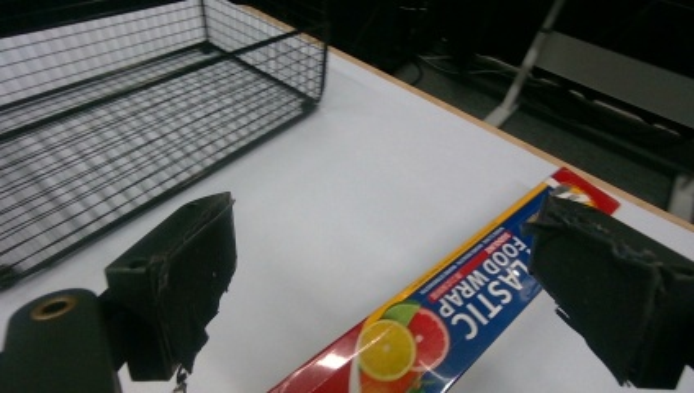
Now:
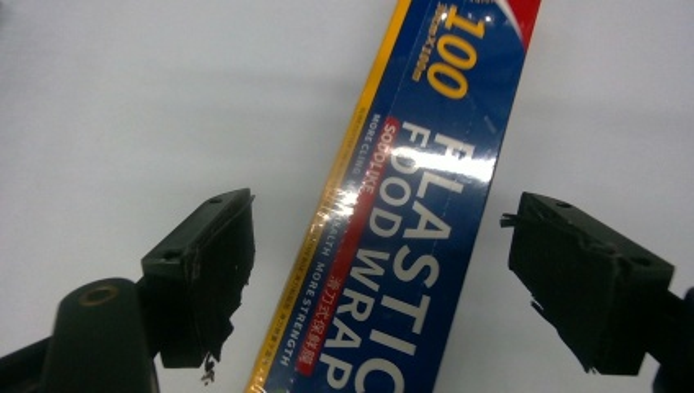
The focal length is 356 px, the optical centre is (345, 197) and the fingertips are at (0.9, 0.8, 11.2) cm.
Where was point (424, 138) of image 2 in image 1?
[521, 247]
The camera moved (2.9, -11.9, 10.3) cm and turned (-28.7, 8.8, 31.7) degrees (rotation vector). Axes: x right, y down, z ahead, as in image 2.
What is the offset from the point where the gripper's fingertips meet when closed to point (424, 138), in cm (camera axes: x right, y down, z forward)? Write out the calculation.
In image 1: (521, 247)
Lens distortion: small
Without the rotation = (521, 247) rotated by (28.7, -8.8, -31.7) degrees = (425, -21)
Shift in y = -21 - 138 = -159 px
Pixels from centre = -21 - 197 = -218 px
Depth = (focal length · move down - pixels from centre · move ahead) / shift = (356 · (-11.9) - (-218) · 10.3) / (-159) = (-4236.4 - (-2245.4)) / (-159) = -1991 / (-159) = 12.5 cm
Right of the camera = (x - centre x) · depth / focal length = (424 - 345) · 12.5 / 356 = 2.8 cm
Down from the camera = (y - centre y) · depth / focal length = (138 - 197) · 12.5 / 356 = -2.1 cm
From the fingertips = (right, down, depth) - fingertips = (2.8, -2.1, 12.5) - (0.9, 0.8, 11.2) = (1.9, -2.9, 1.3) cm
Between the fingers? no
